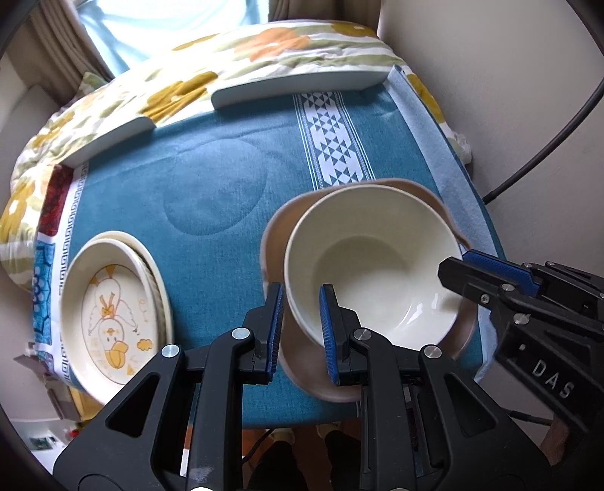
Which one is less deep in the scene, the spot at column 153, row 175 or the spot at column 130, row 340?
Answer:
The spot at column 130, row 340.
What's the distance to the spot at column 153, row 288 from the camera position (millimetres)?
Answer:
163 mm.
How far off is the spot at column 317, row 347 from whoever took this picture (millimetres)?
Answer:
138 mm.
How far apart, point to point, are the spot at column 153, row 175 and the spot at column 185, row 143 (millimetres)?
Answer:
62 mm.
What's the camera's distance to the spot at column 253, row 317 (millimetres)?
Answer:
86 mm.
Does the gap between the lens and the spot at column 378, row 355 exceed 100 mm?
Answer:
No.
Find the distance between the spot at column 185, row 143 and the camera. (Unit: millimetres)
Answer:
273 mm.
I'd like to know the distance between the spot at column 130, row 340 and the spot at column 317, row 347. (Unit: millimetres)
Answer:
182 mm.
